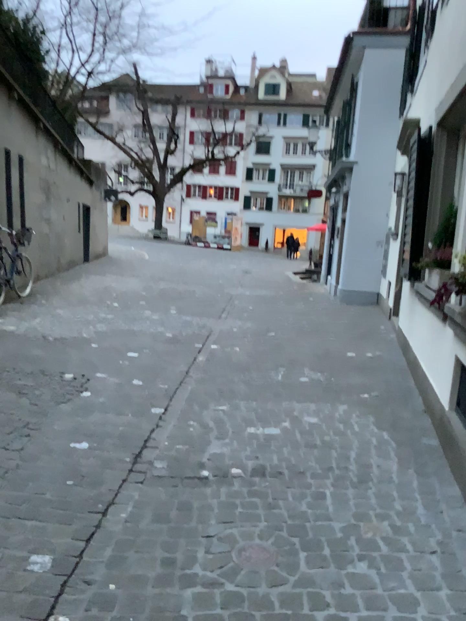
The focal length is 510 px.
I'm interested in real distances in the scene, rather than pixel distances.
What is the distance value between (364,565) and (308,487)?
24.6 inches

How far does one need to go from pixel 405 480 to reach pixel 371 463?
24 centimetres

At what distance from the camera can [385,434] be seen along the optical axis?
3.28 meters

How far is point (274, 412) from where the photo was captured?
3.66m

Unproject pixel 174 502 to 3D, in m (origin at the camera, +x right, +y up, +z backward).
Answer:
(-0.27, -0.94, -2.43)

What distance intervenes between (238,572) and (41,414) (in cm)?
197

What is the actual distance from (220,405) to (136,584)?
1978 millimetres

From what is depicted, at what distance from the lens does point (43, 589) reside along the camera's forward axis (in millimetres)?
1814

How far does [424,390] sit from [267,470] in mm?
1848

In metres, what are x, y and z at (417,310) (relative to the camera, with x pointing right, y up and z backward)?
(1.70, -0.06, -4.72)

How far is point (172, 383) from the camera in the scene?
4.25 metres

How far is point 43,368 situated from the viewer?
4418 millimetres

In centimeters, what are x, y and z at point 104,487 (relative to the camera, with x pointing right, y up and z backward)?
(-63, -91, -254)

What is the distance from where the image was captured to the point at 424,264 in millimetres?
4469

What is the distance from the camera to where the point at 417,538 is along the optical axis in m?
2.14

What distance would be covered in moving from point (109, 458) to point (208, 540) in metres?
0.95

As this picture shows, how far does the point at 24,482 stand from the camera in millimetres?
2514

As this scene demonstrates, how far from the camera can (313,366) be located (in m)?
4.74
